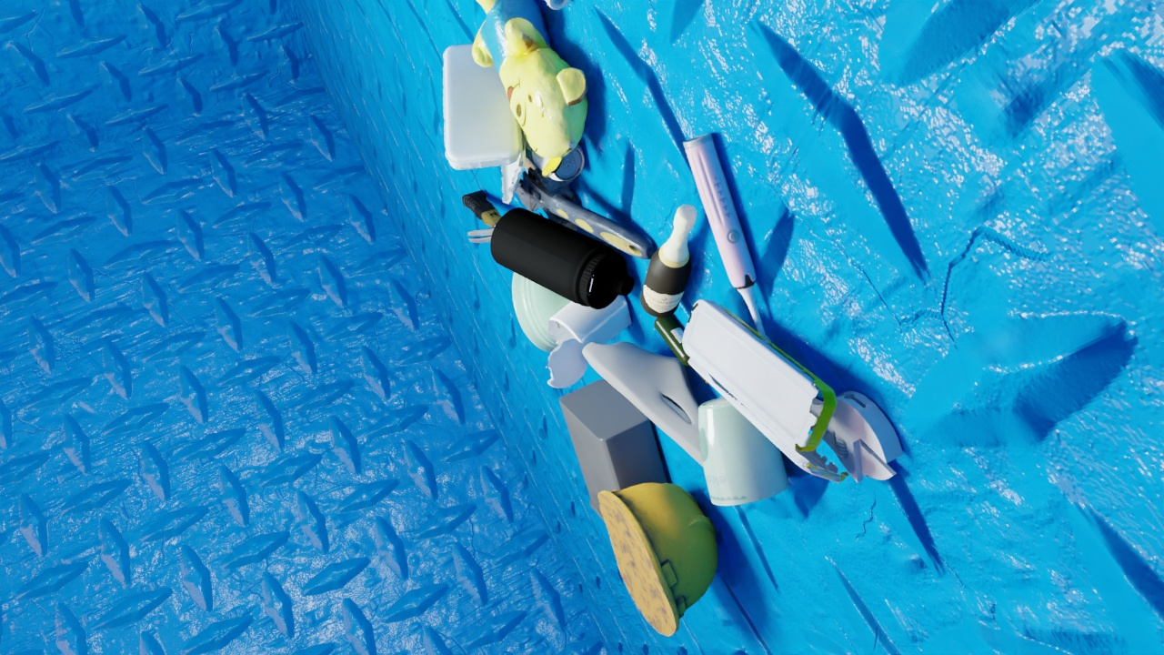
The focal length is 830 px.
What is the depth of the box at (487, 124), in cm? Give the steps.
Edges: (451, 46), (509, 202)
True size parallel to the image plane ≈ 22.0 cm
Size in pixels = √((509 − 451)² + (202 − 46)²) = 166 px
Distance from the camera = focal length × true size / size in pixels = 830 × 22.0 / 166 = 110.0 cm
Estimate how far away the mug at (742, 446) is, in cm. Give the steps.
Edges: (720, 397), (745, 504)
True size parallel to the image plane ≈ 11.8 cm
Size in pixels = √((745 − 720)² + (504 − 397)²) = 110 px
Distance from the camera = focal length × true size / size in pixels = 830 × 11.8 / 110 = 89.0 cm
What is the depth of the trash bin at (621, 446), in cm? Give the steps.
Edges: (596, 380), (629, 486)
True size parallel to the image plane ≈ 18.0 cm
Size in pixels = √((629 − 596)² + (486 − 380)²) = 111 px
Distance from the camera = focal length × true size / size in pixels = 830 × 18.0 / 111 = 134.6 cm
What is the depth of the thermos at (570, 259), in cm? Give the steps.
Edges: (495, 225), (630, 292)
True size parallel to the image plane ≈ 20.0 cm
Size in pixels = √((630 − 495)² + (292 − 225)²) = 151 px
Distance from the camera = focal length × true size / size in pixels = 830 × 20.0 / 151 = 109.9 cm
